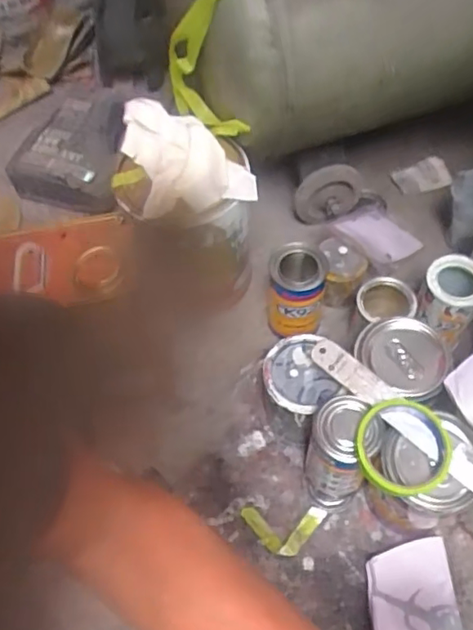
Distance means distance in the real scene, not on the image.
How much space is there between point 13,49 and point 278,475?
0.931 meters

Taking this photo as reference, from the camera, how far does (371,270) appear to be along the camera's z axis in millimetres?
789

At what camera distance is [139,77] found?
1.016 metres

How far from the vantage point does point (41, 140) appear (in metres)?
0.912

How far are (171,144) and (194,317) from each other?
0.739 ft

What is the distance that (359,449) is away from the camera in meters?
0.565

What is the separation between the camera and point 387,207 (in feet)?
3.057

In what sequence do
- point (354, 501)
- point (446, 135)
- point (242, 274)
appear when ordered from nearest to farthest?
point (354, 501) < point (242, 274) < point (446, 135)

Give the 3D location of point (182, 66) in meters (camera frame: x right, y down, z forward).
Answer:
(-0.064, -0.295, 0.680)

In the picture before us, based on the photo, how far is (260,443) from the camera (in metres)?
0.729

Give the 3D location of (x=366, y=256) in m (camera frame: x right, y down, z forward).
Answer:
(0.189, -0.086, 0.823)

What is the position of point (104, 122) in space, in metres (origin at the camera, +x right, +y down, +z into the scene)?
(-0.211, -0.308, 0.918)

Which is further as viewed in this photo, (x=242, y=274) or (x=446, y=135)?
(x=446, y=135)

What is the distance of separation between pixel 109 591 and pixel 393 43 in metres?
0.595

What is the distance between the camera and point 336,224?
0.873 m

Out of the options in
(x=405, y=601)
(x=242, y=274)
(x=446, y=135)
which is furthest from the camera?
(x=446, y=135)

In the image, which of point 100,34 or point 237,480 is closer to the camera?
point 237,480

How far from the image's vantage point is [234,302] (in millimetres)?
831

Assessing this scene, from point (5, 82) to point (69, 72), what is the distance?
12.2 centimetres

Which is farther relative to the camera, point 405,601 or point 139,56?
point 139,56

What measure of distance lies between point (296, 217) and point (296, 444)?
0.370 metres

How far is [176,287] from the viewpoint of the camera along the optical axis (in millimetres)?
733

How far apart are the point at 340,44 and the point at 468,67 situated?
0.186 metres
